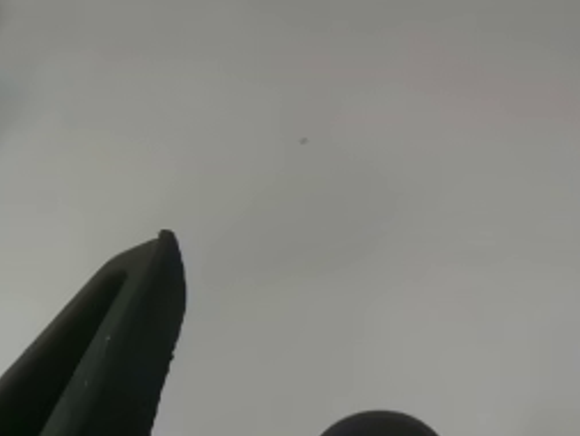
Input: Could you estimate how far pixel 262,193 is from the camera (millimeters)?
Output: About 425mm from the camera.
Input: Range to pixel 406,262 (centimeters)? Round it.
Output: The depth is 37cm.
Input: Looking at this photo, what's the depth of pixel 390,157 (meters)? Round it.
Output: Its depth is about 0.44m.
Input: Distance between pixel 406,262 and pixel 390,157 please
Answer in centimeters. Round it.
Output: Just about 9cm.
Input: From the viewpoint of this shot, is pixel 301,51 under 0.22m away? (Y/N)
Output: N.
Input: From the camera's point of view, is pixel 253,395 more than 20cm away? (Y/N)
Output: Y.
